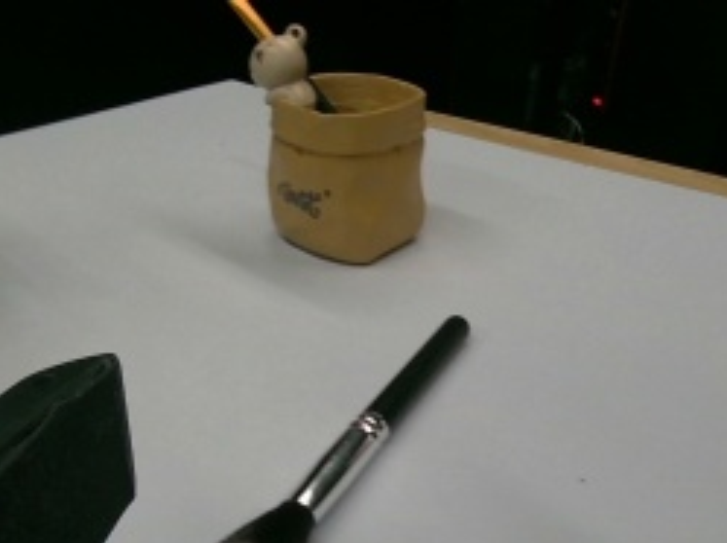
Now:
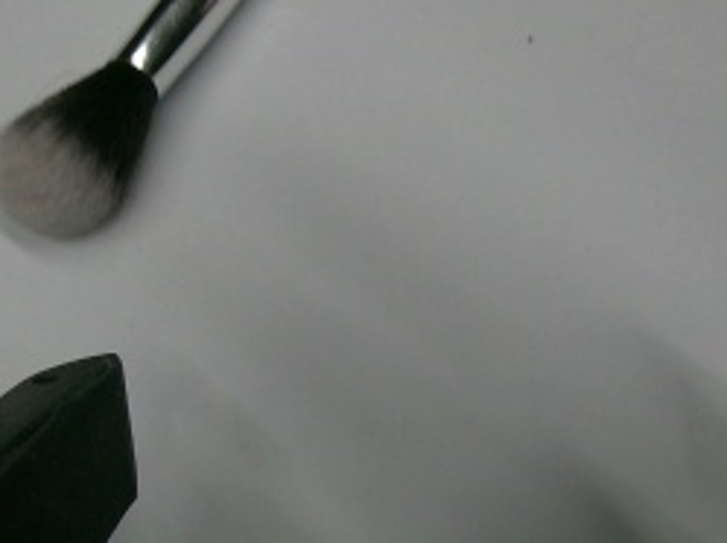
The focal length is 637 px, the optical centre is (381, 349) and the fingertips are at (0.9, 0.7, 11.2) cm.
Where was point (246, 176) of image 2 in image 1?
out of view
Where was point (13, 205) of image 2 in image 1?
out of view
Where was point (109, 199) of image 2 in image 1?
out of view
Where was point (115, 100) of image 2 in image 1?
[287, 529]
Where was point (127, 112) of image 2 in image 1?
[294, 536]
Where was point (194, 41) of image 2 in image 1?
[341, 484]
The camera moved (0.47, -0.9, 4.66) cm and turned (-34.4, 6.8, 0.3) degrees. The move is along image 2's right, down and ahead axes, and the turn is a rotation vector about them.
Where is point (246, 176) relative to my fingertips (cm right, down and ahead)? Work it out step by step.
Match in image 1: out of view, so can't triangulate
Depth ≈ 13.3 cm
Right of the camera = (x − centre x) × depth ÷ focal length = (246 − 381) × 13.3 ÷ 637 = -2.8 cm
Down from the camera = (y − centre y) × depth ÷ focal length = (176 − 349) × 13.3 ÷ 637 = -3.6 cm
Offset = (right, down, depth) − fingertips = (-2.8, -3.6, 13.3) − (0.9, 0.7, 11.2) = (-3.7, -4.3, 2.1) cm
If I closed now, would that point be between the fingertips? no
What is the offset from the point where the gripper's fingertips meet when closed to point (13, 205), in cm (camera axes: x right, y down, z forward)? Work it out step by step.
Match in image 1: out of view, so can't triangulate
Depth ≈ 11.8 cm
Right of the camera = (x − centre x) × depth ÷ focal length = (13 − 381) × 11.8 ÷ 637 = -6.8 cm
Down from the camera = (y − centre y) × depth ÷ focal length = (205 − 349) × 11.8 ÷ 637 = -2.7 cm
Offset = (right, down, depth) − fingertips = (-6.8, -2.7, 11.8) − (0.9, 0.7, 11.2) = (-7.7, -3.4, 0.6) cm
If I closed now, would that point be between the fingertips? no
